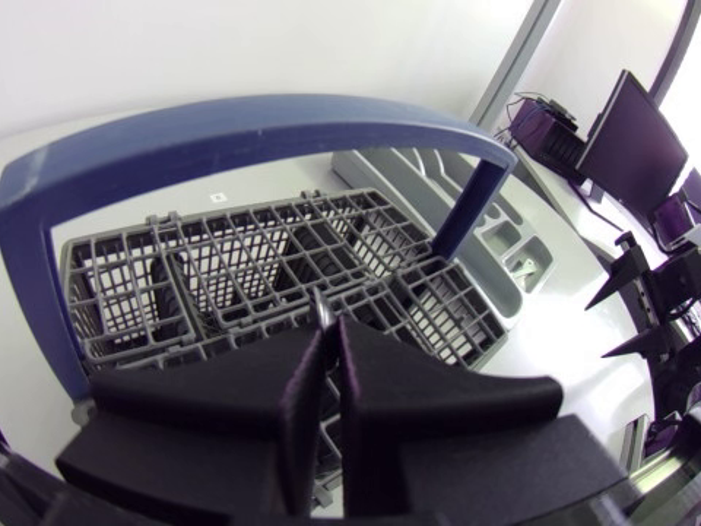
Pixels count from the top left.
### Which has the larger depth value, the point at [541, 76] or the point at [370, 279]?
point at [541, 76]

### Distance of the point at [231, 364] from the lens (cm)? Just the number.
6.0

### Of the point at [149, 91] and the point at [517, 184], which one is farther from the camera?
point at [517, 184]

